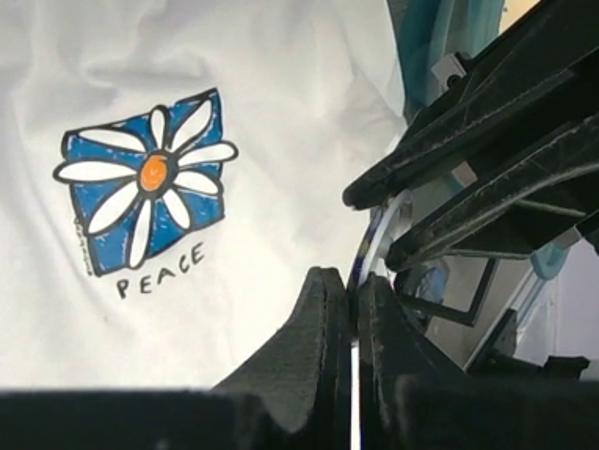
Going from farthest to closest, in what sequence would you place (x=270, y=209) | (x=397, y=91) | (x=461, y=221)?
(x=397, y=91), (x=270, y=209), (x=461, y=221)

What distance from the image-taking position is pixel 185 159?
294 millimetres

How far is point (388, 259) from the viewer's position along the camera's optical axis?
14.5 cm

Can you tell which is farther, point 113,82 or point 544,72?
point 113,82

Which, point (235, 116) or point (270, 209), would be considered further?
point (270, 209)

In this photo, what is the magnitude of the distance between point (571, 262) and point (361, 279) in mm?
888

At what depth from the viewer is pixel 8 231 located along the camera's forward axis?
0.789 feet

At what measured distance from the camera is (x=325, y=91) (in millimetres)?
340

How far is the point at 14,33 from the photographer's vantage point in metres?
0.224

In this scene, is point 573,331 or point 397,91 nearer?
point 397,91

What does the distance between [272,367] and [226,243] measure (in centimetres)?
24.3

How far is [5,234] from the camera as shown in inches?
9.46

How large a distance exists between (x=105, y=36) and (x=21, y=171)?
61 mm

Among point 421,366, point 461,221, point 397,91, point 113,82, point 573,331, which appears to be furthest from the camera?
point 573,331

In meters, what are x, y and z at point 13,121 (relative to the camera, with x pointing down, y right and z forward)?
(-0.038, -0.103, 0.233)

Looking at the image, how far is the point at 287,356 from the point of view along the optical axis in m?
0.091

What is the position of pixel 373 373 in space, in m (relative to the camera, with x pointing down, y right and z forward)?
(0.020, 0.010, 0.082)

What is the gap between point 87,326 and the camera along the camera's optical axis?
0.275 m

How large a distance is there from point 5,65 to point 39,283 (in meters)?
0.084

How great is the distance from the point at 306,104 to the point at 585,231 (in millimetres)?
180

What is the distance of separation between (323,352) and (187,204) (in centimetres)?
21.9

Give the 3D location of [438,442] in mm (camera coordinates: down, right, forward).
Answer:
(12, 7, 32)

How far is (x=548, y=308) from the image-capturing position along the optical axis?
3.002 feet
